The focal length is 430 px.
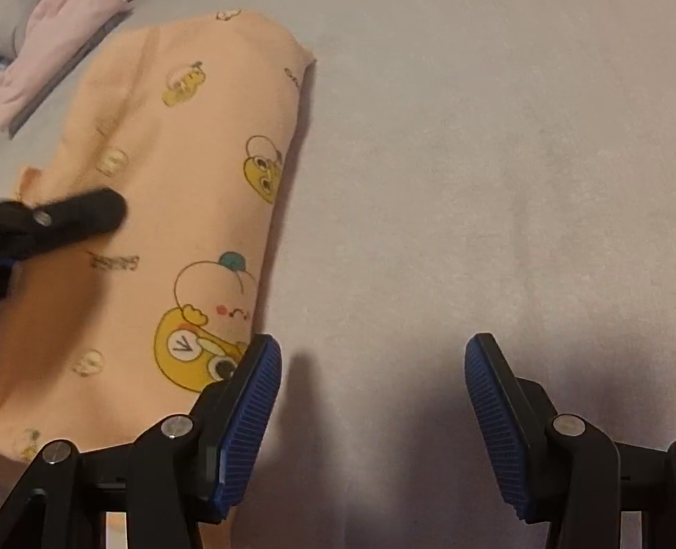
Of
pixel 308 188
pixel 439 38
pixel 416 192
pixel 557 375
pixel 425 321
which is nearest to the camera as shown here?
pixel 557 375

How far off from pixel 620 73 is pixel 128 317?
8.94 inches

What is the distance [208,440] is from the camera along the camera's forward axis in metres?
0.08

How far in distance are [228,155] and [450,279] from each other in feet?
0.32

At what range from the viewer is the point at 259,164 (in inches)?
6.70

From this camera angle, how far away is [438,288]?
135 millimetres

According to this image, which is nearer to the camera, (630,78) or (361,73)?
(630,78)

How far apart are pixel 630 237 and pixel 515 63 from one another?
4.18 inches

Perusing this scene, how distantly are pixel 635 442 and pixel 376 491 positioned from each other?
0.244ft

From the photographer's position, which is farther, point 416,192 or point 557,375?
point 416,192

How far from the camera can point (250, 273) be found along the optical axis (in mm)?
157

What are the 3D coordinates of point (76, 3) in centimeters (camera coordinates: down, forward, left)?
(-38.5, 46.3, 40.5)

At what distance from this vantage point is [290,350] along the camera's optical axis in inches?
5.76

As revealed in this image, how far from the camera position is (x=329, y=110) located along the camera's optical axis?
19.8 cm

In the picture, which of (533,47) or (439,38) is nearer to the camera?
(533,47)

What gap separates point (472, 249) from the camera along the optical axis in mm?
137

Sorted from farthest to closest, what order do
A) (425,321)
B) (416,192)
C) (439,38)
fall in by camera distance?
(439,38) > (416,192) > (425,321)

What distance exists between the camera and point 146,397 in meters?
0.13

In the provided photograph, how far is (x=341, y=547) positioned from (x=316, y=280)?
91 mm

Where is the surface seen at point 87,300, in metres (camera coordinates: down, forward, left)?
(0.012, 0.146, 0.096)

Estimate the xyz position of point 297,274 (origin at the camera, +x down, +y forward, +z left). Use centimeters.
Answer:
(0.0, 15.9, 1.5)

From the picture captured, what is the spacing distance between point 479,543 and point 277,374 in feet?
0.24

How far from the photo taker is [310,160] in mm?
186
